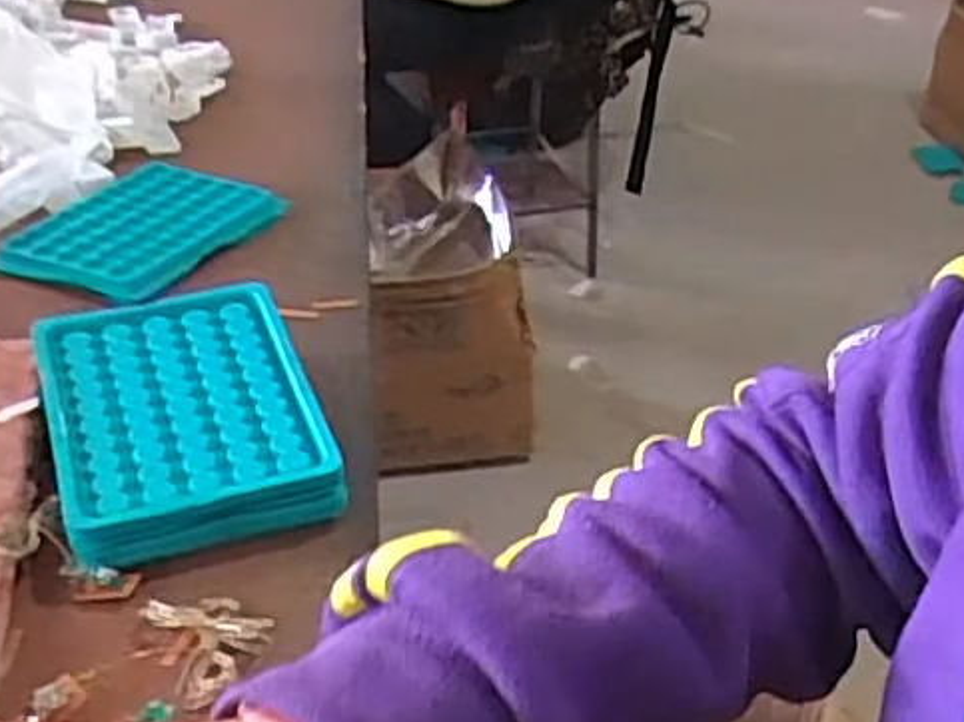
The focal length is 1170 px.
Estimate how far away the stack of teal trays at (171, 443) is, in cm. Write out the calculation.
Opposite edges: (51, 461), (325, 413)
Actual size ≈ 10.9 cm
Apparent size = √((325 - 51)² + (461 - 413)²) = 278 px
Depth = focal length × actual size / apparent size = 1170 × 10.9 / 278 = 45.9 cm
